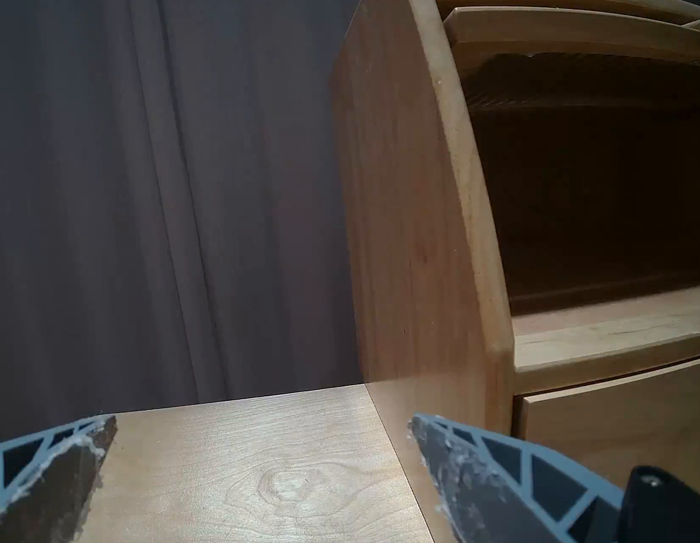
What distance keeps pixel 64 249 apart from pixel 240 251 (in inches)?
18.51

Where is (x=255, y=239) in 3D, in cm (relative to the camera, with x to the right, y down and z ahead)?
(-23.3, -8.6, 103.5)

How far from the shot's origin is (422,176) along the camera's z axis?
23.9 centimetres

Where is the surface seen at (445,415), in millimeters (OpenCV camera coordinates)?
(58, 84, 244)

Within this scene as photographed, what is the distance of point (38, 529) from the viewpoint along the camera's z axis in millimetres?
58

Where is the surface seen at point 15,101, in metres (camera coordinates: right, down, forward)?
(-0.843, -0.461, 0.885)

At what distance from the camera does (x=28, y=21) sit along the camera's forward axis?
86.3 centimetres

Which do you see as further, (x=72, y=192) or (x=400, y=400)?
(x=72, y=192)

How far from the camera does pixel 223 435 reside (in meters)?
0.441

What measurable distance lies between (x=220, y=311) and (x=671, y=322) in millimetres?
965

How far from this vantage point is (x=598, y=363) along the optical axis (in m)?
0.200

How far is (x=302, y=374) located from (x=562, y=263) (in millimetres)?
832

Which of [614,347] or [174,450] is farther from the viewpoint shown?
[174,450]

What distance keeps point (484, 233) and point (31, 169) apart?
1.161m

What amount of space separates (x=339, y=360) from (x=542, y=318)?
894 millimetres

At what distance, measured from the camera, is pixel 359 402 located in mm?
497

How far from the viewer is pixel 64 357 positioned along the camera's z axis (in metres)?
0.990

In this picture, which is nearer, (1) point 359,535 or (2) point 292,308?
(1) point 359,535

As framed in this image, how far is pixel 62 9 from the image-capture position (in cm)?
87.7

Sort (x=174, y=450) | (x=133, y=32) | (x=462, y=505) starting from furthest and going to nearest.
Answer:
(x=133, y=32) > (x=174, y=450) > (x=462, y=505)

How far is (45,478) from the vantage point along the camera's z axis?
6.1cm

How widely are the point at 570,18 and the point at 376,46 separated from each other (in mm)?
121

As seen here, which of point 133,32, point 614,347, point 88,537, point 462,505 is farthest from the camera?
point 133,32
